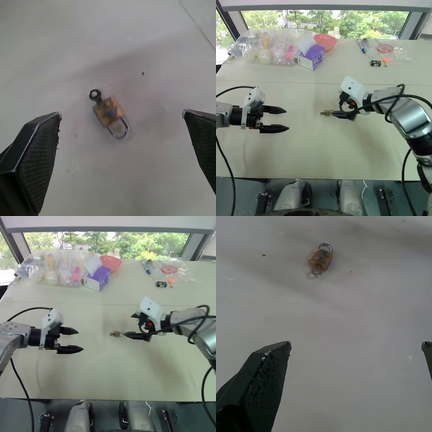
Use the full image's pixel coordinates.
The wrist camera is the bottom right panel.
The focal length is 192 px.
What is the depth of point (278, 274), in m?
0.20
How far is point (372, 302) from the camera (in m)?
0.21
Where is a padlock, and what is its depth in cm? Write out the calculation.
Position in the image: (320, 259)
Opposite edges: (310, 254), (329, 264)
Apparent size = √((329 − 310)² + (264 − 254)²) = 21 px
Physical size ≈ 2.4 cm
Distance = focal length × physical size / apparent size = 192 × 2.4 / 21 = 21.9 cm
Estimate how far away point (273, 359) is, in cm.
7.8
